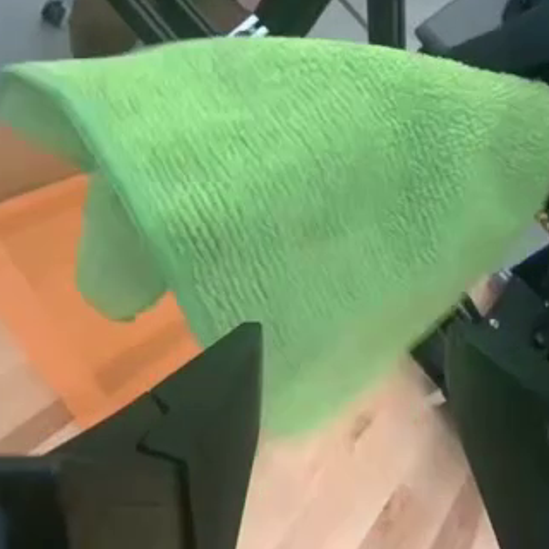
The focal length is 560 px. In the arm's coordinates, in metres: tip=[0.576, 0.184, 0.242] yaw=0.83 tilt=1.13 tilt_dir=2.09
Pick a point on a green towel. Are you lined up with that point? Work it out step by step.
Green towel: pixel (325, 174)
Where the gripper would land, going straight down: (42, 547)
Offset right in the image: about -0.006 m (measured parallel to the ground, though from here the point appears right of the landing spot)
Offset up in the image: about 0.043 m
Image right, in the arm's axes = (cos(yaw), sin(yaw)) = (cos(0.83), sin(0.83)) = (0.675, 0.738)
Image up, in the arm's axes = (-sin(yaw), cos(yaw)) = (-0.738, 0.675)
Move = offset right * image right + offset up * image up = -0.006 * (0.675, 0.738) + 0.043 * (-0.738, 0.675) = (-0.036, 0.025) m
Target = tip + move = (0.576, 0.184) + (-0.036, 0.025) = (0.540, 0.209) m
Length of the move = sqrt((-0.036)^2 + 0.025^2) = 0.044 m
Lined up (within 0.02 m)? 0.044 >= 0.02, so no
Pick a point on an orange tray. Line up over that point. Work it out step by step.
Orange tray: pixel (12, 191)
Where the gripper would land, going straight down: (42, 547)
Offset right in the image: about -0.078 m
Offset up in the image: about 0.197 m
Image right, in the arm's axes = (cos(yaw), sin(yaw)) = (cos(0.83), sin(0.83)) = (0.675, 0.738)
Image up, in the arm's axes = (-sin(yaw), cos(yaw)) = (-0.738, 0.675)
Move = offset right * image right + offset up * image up = -0.078 * (0.675, 0.738) + 0.197 * (-0.738, 0.675) = (-0.198, 0.075) m
Target = tip + move = (0.576, 0.184) + (-0.198, 0.075) = (0.378, 0.259) m
Length of the move = sqrt((-0.198)^2 + 0.075^2) = 0.212 m
Already lined up (within 0.02 m)? 0.212 >= 0.02, so no
